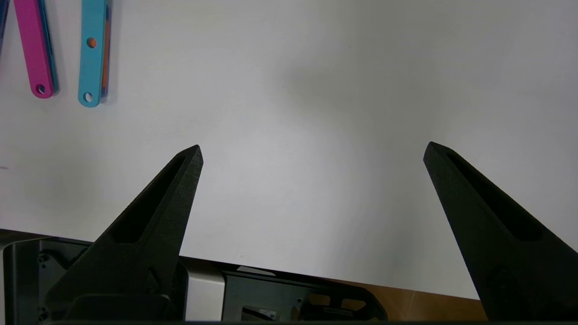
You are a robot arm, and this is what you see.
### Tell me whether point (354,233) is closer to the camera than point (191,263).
yes

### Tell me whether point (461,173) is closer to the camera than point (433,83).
yes

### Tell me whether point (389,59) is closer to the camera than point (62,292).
no

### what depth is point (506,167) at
Close to 28.9 centimetres.

